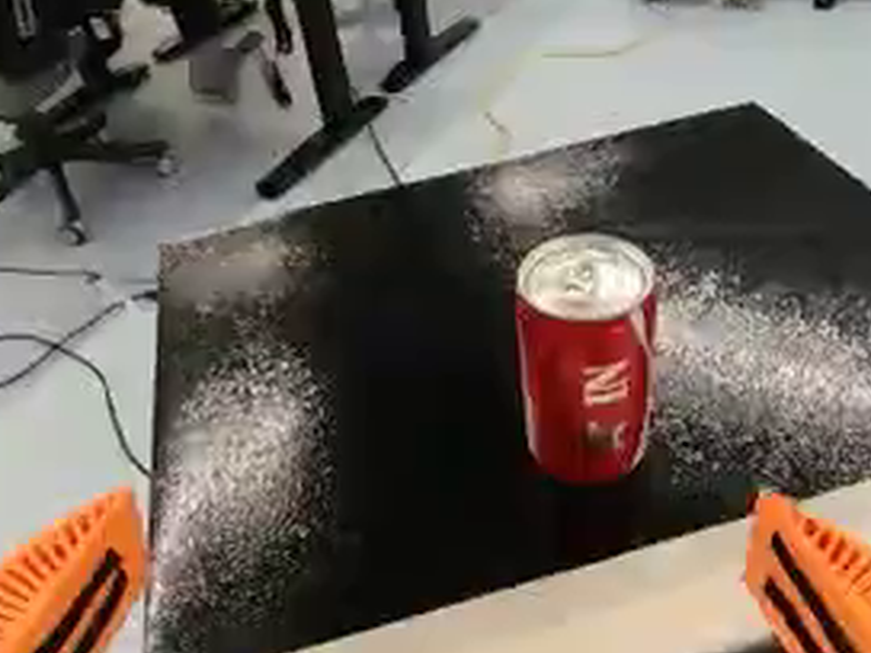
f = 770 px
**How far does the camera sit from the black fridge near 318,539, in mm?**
Its depth is about 358 mm.

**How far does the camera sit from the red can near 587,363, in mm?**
Its depth is about 308 mm.

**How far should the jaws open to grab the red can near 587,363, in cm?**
Roughly 5.5 cm.

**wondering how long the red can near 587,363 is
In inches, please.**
It's about 4.5 in long.

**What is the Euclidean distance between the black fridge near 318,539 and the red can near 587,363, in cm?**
Roughly 15.1 cm in a straight line.

